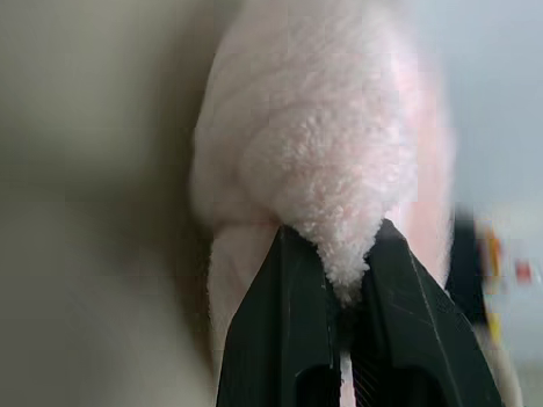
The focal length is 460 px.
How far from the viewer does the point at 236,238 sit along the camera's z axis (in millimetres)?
88

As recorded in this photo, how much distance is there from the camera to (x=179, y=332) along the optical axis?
10.6 centimetres

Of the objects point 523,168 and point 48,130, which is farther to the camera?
point 523,168

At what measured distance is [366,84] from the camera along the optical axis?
0.083 meters

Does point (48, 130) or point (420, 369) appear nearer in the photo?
point (420, 369)

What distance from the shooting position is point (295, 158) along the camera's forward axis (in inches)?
3.02

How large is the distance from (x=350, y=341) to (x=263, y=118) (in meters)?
0.041

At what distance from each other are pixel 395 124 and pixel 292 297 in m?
0.036

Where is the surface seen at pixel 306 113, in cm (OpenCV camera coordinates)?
(0.6, -1.6, 8.0)

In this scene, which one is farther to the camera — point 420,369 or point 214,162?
point 214,162

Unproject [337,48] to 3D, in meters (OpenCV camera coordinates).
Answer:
(0.013, -0.031, 0.089)

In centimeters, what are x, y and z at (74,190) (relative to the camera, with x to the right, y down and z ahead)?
(-3.8, -0.3, 8.9)

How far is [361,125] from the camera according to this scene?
7.8 centimetres

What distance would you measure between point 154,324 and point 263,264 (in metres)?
0.041

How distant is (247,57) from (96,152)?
37 millimetres

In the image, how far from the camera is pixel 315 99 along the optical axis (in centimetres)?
8.1

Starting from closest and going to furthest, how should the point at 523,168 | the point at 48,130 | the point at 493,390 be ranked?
the point at 493,390 < the point at 48,130 < the point at 523,168

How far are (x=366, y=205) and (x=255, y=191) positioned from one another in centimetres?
2.0

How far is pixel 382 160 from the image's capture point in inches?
3.00

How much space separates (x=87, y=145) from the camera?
9.3 centimetres

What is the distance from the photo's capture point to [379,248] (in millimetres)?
72

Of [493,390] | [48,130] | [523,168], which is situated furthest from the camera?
[523,168]
